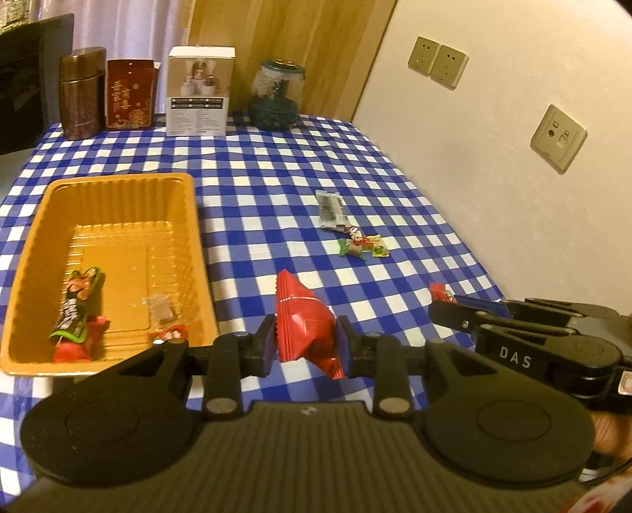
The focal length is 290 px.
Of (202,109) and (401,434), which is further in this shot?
(202,109)

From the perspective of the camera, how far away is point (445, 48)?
48.7 centimetres

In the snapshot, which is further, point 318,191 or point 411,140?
point 411,140

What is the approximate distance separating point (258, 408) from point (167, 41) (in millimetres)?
1608

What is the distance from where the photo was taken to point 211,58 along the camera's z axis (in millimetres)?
456

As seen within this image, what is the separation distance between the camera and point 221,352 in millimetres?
86

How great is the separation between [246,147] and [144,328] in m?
0.430

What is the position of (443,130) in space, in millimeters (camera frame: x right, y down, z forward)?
(298, -260, 556)

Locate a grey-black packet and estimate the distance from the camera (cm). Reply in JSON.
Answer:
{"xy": [331, 209], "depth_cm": 46.6}

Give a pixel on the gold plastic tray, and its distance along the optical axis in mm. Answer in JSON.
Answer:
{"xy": [185, 221], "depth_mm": 321}

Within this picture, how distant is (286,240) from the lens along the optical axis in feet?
1.382

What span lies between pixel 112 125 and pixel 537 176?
2.774 ft

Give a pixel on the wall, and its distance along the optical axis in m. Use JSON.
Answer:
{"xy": [493, 158], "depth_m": 0.454}

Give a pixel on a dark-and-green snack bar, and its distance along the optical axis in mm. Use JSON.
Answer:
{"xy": [77, 307], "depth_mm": 224}

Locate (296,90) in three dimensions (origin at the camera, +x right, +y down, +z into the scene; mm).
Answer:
(-26, -366, 607)

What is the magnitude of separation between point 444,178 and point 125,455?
661 millimetres

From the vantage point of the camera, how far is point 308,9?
54.3cm

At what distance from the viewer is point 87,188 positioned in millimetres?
308

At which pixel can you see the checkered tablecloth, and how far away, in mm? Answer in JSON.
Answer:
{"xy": [276, 173], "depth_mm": 537}

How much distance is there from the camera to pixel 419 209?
0.582 meters

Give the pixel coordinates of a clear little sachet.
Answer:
(160, 309)

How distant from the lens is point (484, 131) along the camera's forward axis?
1.513ft
